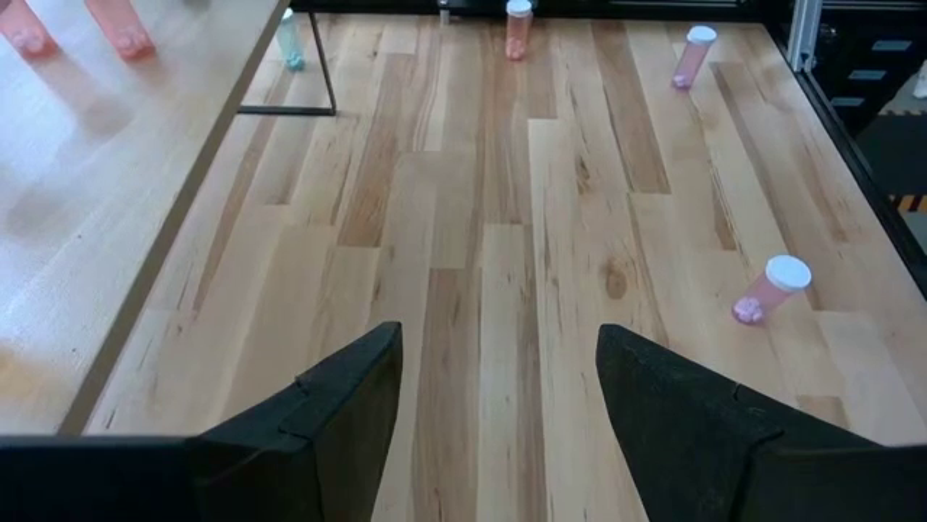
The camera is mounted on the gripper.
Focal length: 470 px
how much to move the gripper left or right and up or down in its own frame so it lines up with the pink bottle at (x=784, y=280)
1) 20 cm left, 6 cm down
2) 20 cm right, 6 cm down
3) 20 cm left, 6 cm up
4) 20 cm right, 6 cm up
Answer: 2) 20 cm right, 6 cm down
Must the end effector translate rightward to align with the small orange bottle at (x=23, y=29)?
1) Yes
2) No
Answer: 2) No
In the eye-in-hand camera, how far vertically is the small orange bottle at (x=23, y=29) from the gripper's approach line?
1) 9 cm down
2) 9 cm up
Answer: 2) 9 cm up
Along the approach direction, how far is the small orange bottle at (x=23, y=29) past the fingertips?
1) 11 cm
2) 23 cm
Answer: 2) 23 cm
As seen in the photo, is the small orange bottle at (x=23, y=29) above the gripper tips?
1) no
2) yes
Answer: 2) yes
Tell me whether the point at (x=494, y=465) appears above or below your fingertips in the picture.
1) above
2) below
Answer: 2) below
